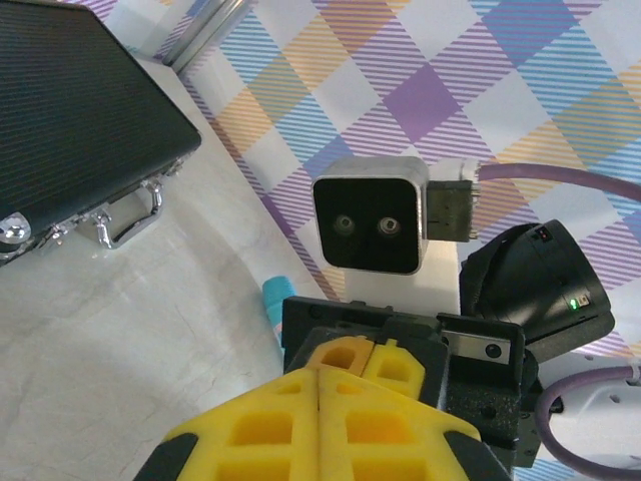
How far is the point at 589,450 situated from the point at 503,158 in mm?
448

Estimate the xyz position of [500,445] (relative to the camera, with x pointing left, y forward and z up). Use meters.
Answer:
(-0.070, 0.148, -0.077)

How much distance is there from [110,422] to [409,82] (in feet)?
1.928

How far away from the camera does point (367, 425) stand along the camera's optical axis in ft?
0.225

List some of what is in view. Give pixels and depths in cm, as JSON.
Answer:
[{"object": "case handle", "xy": [128, 215], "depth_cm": 42.3}]

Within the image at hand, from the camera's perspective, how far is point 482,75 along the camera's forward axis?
57.9cm

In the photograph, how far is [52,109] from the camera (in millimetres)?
331

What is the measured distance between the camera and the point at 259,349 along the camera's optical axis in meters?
0.472

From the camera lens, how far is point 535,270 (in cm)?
20.6

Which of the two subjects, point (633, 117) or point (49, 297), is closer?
point (49, 297)

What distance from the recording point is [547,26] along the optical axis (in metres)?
0.538

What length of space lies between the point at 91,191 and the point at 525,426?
0.357m

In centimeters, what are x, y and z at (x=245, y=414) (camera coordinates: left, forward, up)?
(1.2, 6.8, -3.0)

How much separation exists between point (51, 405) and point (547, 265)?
13.01 inches

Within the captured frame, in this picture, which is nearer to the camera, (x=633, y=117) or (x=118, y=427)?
(x=118, y=427)

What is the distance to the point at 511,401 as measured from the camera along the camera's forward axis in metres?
0.147

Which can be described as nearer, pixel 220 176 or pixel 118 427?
pixel 118 427

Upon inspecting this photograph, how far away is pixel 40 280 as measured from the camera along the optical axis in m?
0.314
